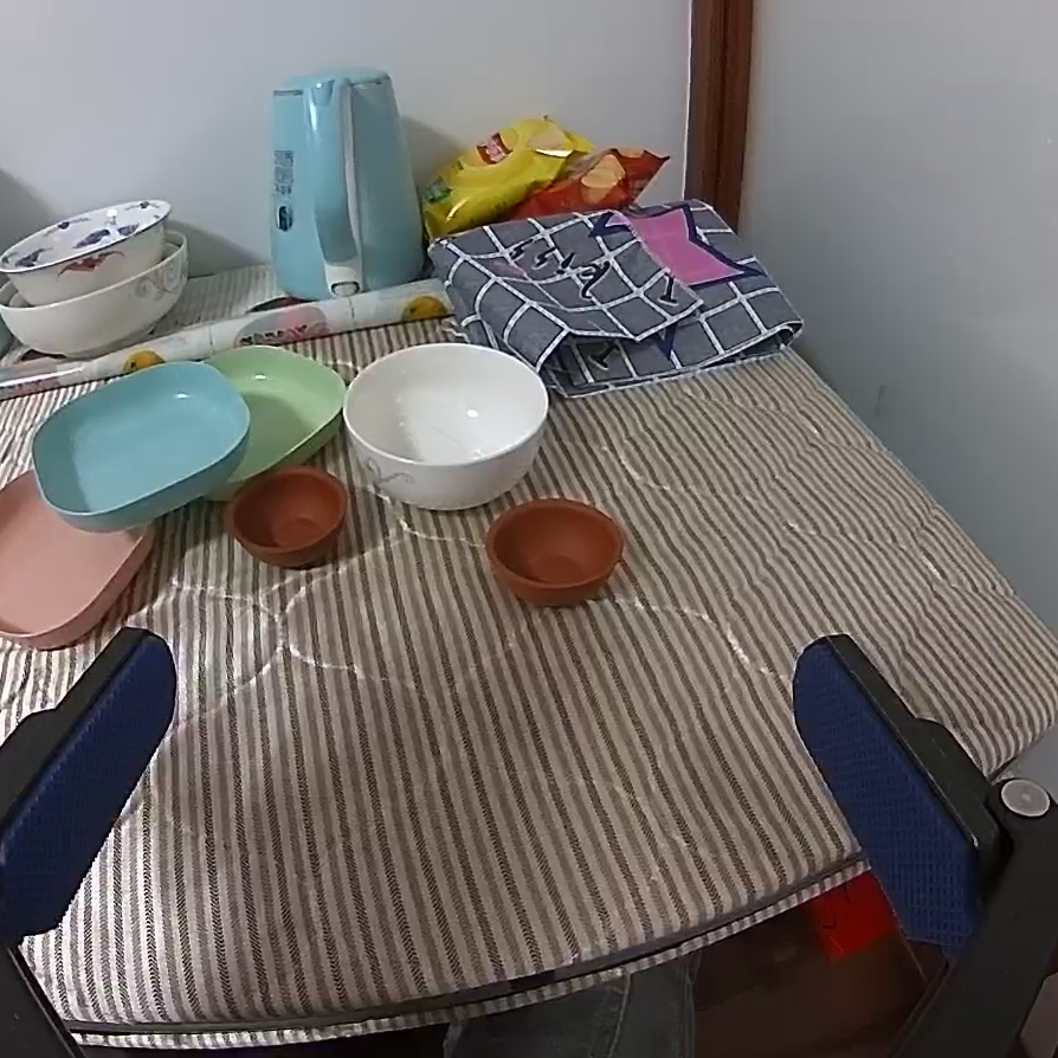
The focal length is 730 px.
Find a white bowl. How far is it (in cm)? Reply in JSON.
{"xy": [442, 419], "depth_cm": 47.9}
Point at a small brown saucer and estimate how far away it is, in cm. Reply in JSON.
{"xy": [553, 548], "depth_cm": 39.9}
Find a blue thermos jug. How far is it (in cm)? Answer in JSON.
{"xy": [349, 232], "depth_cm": 56.7}
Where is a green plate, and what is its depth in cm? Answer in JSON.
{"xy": [290, 393], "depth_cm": 53.0}
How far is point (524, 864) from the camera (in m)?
0.27
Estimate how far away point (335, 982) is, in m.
0.22
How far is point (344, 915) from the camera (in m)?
0.25
